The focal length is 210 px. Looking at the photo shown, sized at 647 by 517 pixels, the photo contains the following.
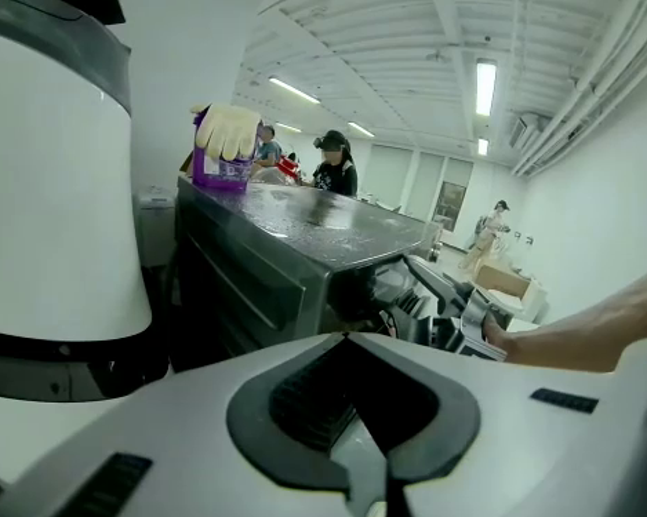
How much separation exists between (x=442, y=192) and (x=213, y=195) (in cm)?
499.4

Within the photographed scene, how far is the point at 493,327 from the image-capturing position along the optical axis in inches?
8.65

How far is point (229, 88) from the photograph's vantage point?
45.61 inches

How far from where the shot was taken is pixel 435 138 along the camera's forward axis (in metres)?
3.78

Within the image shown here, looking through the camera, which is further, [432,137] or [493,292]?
[432,137]

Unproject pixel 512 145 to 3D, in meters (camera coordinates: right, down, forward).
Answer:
(3.308, -1.930, 2.489)

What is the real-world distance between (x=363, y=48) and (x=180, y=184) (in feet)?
9.32

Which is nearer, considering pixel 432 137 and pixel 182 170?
pixel 182 170

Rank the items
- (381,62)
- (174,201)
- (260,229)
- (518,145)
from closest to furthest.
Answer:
(260,229) < (174,201) < (381,62) < (518,145)

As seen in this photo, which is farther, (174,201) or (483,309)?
(174,201)

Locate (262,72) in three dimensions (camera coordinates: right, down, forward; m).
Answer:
(-1.188, -3.329, 2.887)

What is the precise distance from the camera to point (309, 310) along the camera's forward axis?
203 millimetres

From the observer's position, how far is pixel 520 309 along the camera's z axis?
1.69 meters

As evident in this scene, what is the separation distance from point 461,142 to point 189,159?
16.195 ft

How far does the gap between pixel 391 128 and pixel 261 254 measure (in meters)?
5.33

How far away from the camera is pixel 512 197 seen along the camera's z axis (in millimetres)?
3493

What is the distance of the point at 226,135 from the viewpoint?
36.1 centimetres

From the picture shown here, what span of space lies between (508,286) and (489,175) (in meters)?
3.17

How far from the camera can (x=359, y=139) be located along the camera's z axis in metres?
4.64

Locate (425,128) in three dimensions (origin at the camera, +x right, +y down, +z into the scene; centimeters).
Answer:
(230.3, -294.1, 386.6)

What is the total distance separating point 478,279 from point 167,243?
119.90 inches

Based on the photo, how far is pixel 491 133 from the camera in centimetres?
277.7

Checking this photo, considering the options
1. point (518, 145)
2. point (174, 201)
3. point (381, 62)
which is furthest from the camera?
point (518, 145)
